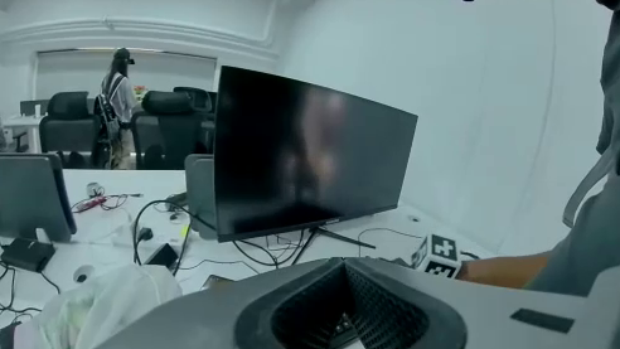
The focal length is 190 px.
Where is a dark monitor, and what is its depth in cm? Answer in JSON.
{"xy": [305, 159], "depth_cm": 44.2}
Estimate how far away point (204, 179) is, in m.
0.423
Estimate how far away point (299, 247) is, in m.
0.556
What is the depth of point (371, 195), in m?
0.618
